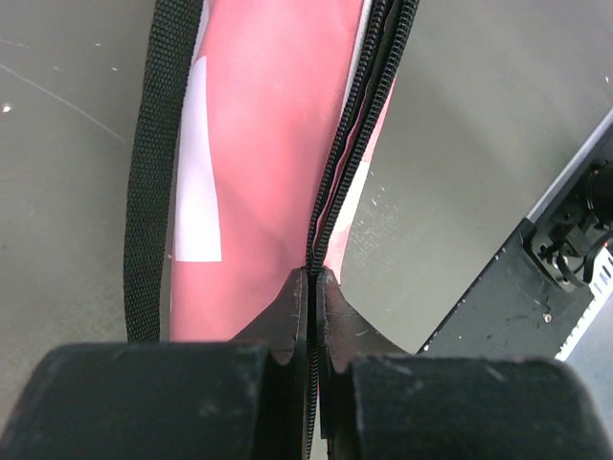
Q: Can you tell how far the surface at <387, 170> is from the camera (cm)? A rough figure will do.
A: 29 cm, roughly.
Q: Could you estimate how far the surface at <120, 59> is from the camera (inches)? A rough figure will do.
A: About 9 in.
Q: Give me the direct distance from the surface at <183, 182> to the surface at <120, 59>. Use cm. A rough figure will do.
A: It comes to 14 cm.
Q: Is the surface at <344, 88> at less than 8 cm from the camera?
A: no
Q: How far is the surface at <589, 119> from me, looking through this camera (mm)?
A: Maybe 362 mm.
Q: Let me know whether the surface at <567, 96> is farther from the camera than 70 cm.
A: no
